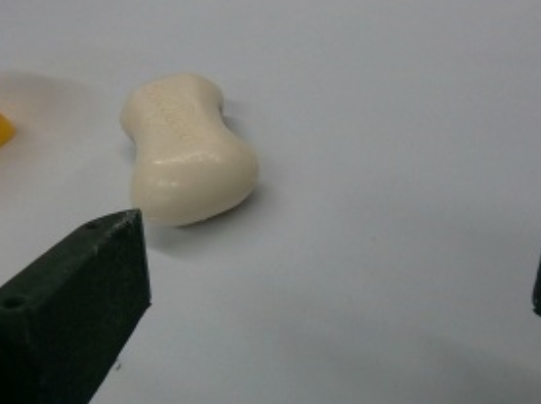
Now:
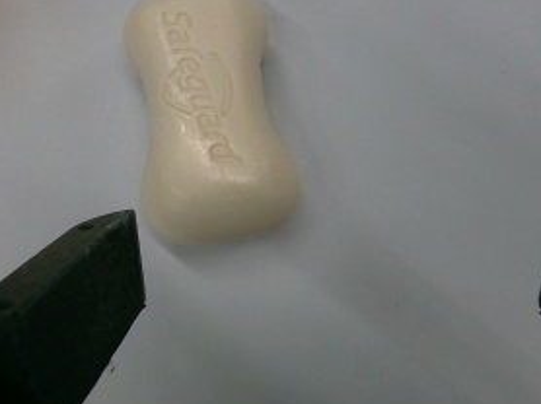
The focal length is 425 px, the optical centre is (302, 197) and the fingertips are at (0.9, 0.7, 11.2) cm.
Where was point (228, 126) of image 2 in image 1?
[193, 127]
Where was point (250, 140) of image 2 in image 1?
[210, 132]
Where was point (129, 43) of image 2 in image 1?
[123, 117]
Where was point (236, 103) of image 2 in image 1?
[199, 116]
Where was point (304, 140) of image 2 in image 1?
[266, 159]
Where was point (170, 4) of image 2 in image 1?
[149, 84]
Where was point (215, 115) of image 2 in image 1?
[183, 123]
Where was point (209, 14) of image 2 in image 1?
[177, 82]
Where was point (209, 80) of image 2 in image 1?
[178, 109]
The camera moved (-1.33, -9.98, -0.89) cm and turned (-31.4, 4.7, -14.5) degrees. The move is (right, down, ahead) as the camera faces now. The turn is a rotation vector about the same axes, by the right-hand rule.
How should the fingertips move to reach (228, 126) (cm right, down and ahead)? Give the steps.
In image 1: (193, 127)
Lens distortion: small
Without the rotation = (193, 127) rotated by (31.4, -4.7, 14.5) degrees = (177, -219)
Parallax in y = -219 − 126 = -345 px
Pixels from centre = -219 − 197 = -416 px
Depth = (focal length × move down − pixels from centre × move ahead) ÷ parallax = (425 × (-9.98) − (-416) × (-0.89)) ÷ (-345) = (-4241.5 − 370.24) ÷ (-345) = -4611.74 ÷ (-345) = 13.4 cm
Right of the camera = (x − centre x) × depth ÷ focal length = (228 − 302) × 13.4 ÷ 425 = -2.3 cm
Down from the camera = (y − centre y) × depth ÷ focal length = (126 − 197) × 13.4 ÷ 425 = -2.2 cm
From the fingertips = (right, down, depth) − fingertips = (-2.3, -2.2, 13.4) − (0.9, 0.7, 11.2) = (-3.2, -2.9, 2.2) cm
Would the fingertips close on that exact spot? no
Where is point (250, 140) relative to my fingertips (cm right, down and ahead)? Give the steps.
In image 1: (210, 132)
Lens distortion: small
Without the rotation = (210, 132) rotated by (31.4, -4.7, 14.5) degrees = (199, -202)
Parallax in y = -202 − 140 = -342 px
Pixels from centre = -202 − 197 = -399 px
Depth = (focal length × move down − pixels from centre × move ahead) ÷ parallax = (425 × (-9.98) − (-399) × (-0.89)) ÷ (-342) = (-4241.5 − 355.11) ÷ (-342) = -4596.61 ÷ (-342) = 13.4 cm
Right of the camera = (x − centre x) × depth ÷ focal length = (250 − 302) × 13.4 ÷ 425 = -1.6 cm
Down from the camera = (y − centre y) × depth ÷ focal length = (140 − 197) × 13.4 ÷ 425 = -1.8 cm
From the fingertips = (right, down, depth) − fingertips = (-1.6, -1.8, 13.4) − (0.9, 0.7, 11.2) = (-2.5, -2.5, 2.2) cm
Would the fingertips close on that exact spot? no
